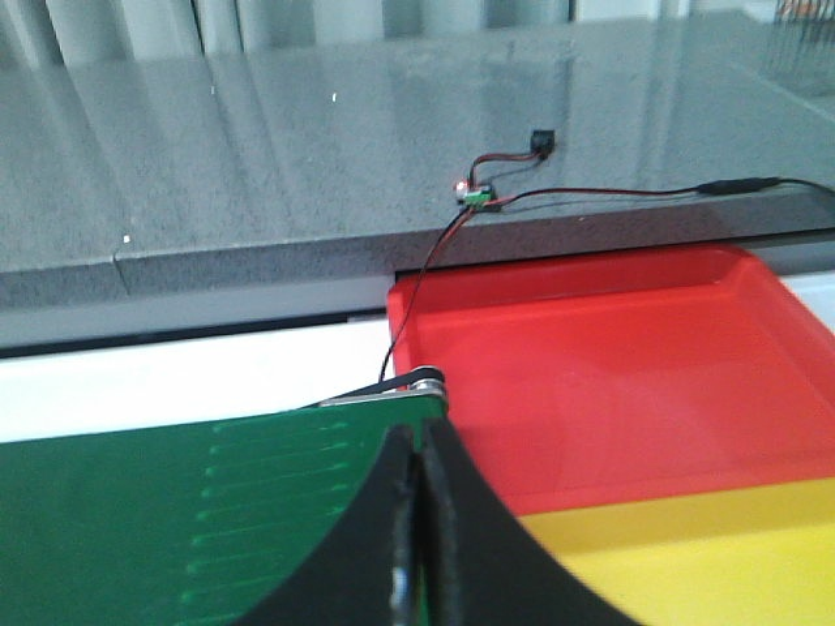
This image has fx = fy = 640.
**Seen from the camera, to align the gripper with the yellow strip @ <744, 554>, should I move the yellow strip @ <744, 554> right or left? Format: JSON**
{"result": "left"}

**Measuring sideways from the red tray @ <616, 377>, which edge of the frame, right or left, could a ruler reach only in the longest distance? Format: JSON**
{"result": "left"}

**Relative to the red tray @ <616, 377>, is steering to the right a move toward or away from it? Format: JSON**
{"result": "toward"}

